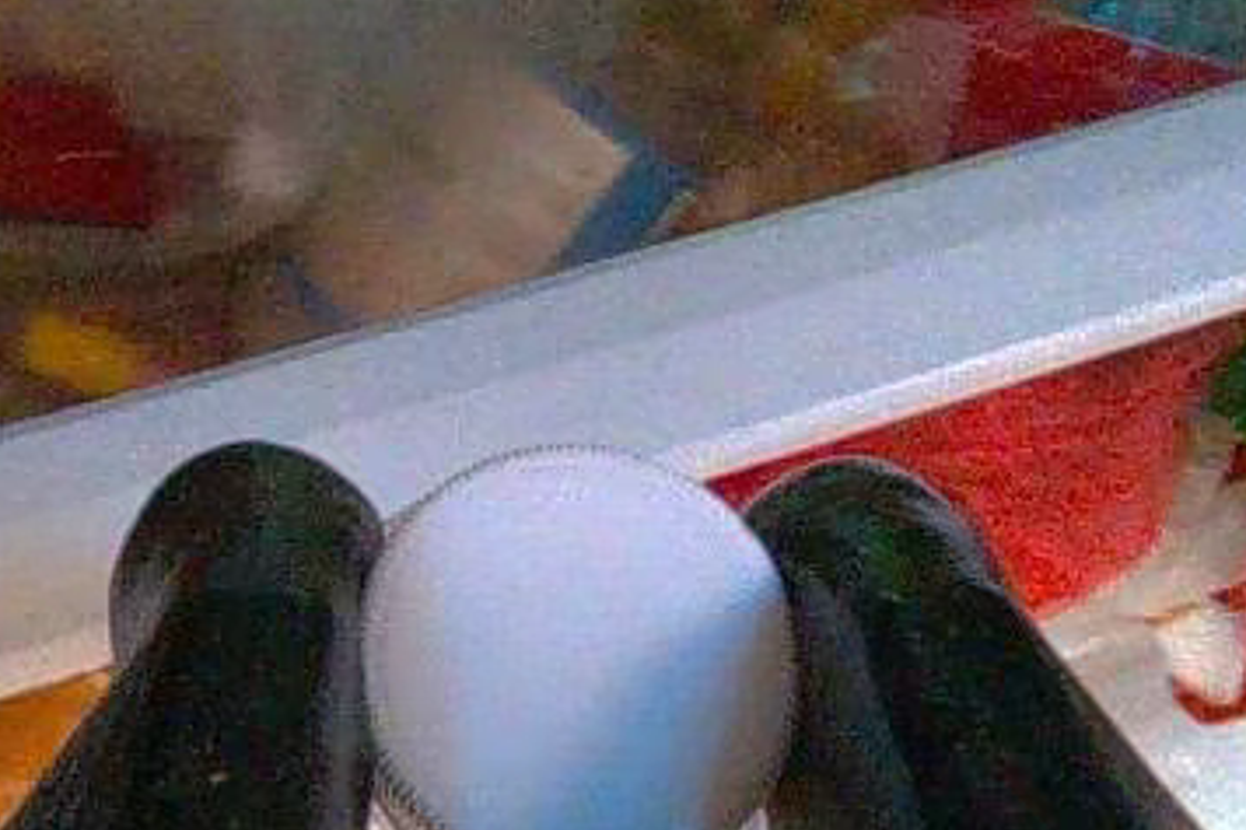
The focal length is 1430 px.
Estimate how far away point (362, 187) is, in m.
0.353
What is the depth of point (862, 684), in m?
0.076
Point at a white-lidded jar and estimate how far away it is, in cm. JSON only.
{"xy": [579, 653], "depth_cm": 8.6}
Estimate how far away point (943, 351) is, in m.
0.208
